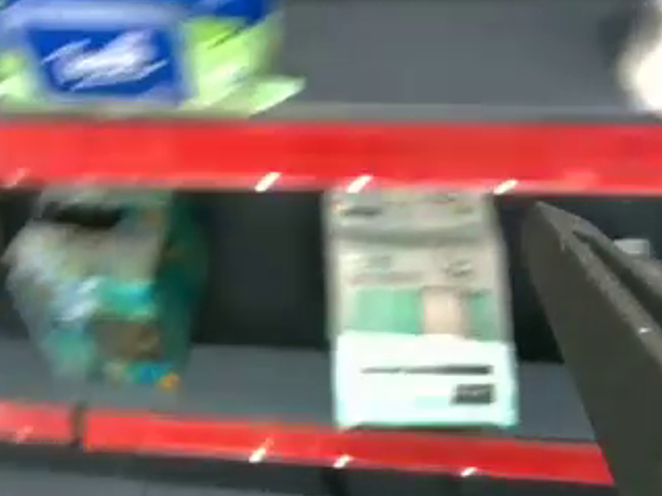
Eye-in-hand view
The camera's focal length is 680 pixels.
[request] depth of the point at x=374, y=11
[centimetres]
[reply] 48.9 cm
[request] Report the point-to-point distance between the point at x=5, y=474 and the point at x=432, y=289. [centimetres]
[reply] 68.4 cm
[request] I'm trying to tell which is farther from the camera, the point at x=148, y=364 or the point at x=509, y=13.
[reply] The point at x=148, y=364
